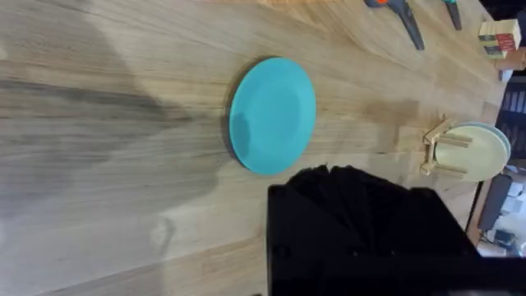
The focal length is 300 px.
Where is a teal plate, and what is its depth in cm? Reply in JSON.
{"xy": [273, 109], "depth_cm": 29.5}
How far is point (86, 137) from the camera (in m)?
0.196
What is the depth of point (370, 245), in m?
0.131
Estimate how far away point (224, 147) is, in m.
0.272
